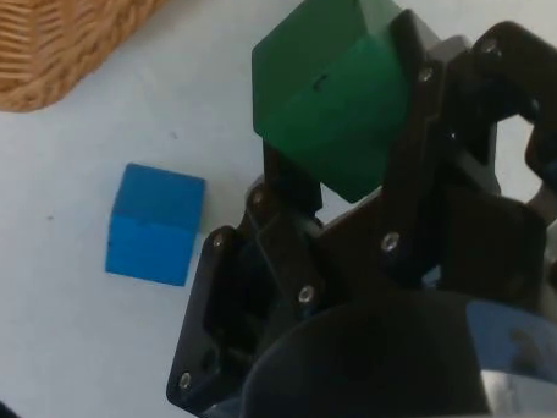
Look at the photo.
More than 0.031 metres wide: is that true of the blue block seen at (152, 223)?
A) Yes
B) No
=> A
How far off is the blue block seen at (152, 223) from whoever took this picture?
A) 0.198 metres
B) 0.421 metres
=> B
